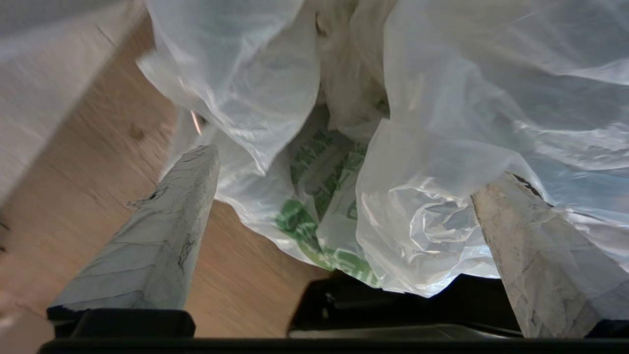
I want to know how far the surface at column 360, row 324 is from the surface at column 471, row 302. Measure in cm. about 13.5 centimeters
Is the distance from the camera to the surface at column 360, row 324 greater than the distance to the surface at column 471, row 302? Reply YES or NO. YES
Give me the depth of the surface at column 158, row 167. Measure in cm. about 71.1 centimeters
